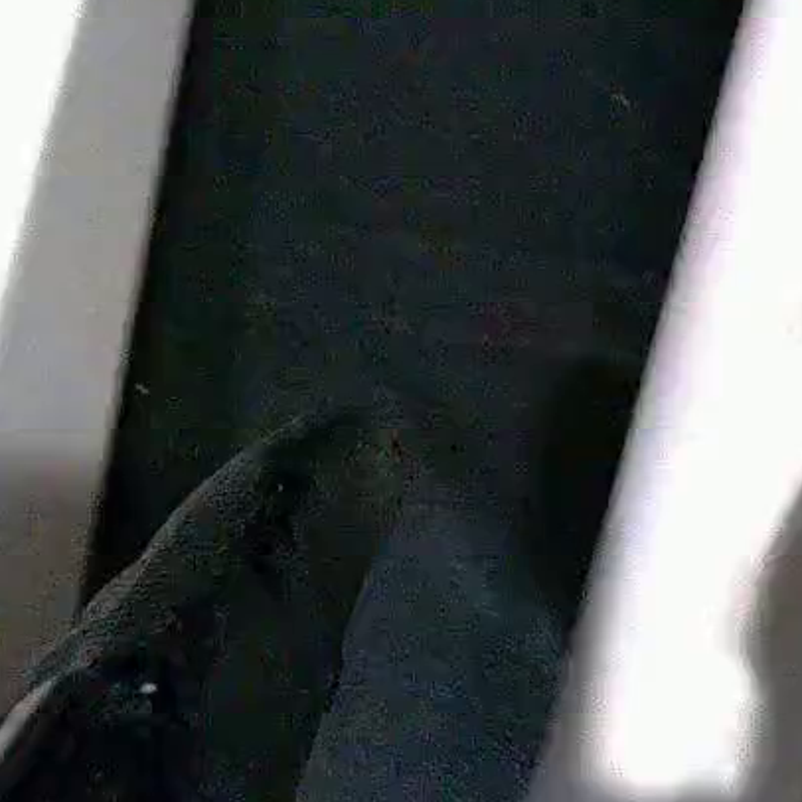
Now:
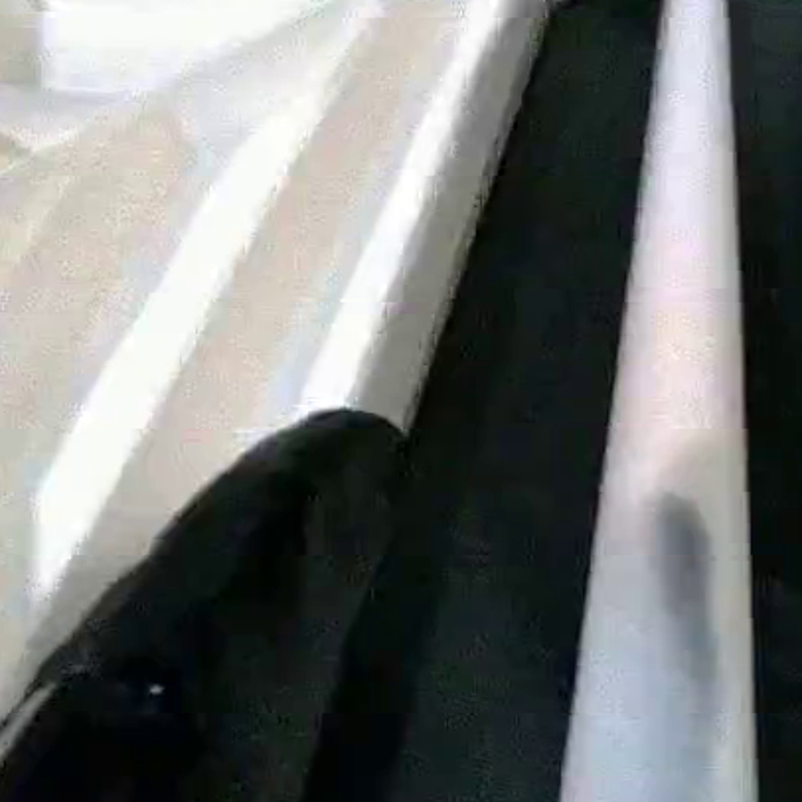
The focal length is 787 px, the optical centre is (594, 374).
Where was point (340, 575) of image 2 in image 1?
on the gripper
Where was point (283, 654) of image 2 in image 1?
on the gripper
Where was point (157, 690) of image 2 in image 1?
on the gripper
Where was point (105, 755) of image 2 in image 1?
on the gripper
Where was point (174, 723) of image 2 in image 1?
on the gripper
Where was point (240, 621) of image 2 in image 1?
on the gripper
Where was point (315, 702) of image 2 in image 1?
on the gripper
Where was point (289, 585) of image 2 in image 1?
on the gripper
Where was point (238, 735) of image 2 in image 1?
on the gripper
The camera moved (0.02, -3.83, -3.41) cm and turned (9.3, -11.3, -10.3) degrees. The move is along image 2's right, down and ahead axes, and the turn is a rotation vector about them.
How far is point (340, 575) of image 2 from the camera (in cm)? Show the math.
Same point in image 1: it moves with the camera, so can't triangulate
Depth by eye ≈ 8.1 cm
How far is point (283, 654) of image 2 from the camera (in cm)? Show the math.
Same point in image 1: it moves with the camera, so can't triangulate
Depth by eye ≈ 6.9 cm
